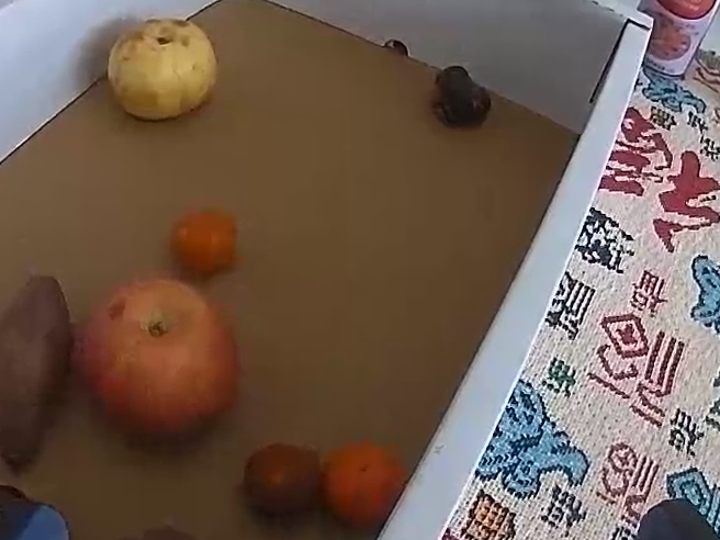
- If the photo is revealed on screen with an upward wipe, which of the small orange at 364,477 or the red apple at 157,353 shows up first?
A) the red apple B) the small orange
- B)
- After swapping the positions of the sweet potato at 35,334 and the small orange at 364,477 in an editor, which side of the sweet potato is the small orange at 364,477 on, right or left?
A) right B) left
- B)
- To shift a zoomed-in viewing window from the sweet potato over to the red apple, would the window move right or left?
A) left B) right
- B)
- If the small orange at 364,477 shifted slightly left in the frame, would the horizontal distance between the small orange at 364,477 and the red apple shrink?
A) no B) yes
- B)
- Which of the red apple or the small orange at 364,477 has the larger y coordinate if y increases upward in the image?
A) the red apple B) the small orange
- A)
